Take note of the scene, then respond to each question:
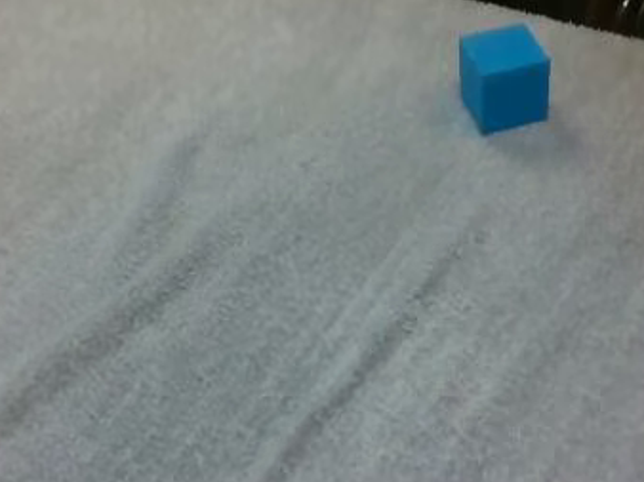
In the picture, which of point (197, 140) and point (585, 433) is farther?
point (197, 140)

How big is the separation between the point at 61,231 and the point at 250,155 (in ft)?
0.339

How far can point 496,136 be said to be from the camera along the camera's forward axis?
1.996 ft

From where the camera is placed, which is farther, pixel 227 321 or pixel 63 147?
pixel 63 147

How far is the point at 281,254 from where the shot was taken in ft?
1.839

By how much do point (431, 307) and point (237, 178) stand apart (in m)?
0.138

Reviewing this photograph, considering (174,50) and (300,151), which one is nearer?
(300,151)

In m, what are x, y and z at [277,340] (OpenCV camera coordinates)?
(-0.020, 0.044, 0.521)

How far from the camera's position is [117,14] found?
0.729m

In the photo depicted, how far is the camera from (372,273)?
54.4 cm

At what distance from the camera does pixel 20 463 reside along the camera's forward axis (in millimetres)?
488

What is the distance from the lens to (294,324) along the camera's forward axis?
0.526 metres

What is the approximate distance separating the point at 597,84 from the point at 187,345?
26.6 centimetres

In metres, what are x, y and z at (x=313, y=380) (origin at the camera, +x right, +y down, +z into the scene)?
(-0.004, 0.060, 0.501)

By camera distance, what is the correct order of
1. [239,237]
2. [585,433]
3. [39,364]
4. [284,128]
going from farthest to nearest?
1. [284,128]
2. [239,237]
3. [39,364]
4. [585,433]

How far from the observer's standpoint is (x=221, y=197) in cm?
59.6

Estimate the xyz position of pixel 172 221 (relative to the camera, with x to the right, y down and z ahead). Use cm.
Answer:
(-7.4, -0.9, 58.6)

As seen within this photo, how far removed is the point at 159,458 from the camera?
1.578 feet

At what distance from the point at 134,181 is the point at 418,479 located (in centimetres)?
24.1

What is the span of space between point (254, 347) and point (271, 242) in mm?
67

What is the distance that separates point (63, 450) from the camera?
19.32 inches

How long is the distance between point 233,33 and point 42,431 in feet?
0.961

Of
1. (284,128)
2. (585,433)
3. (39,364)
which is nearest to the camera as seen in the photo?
(585,433)
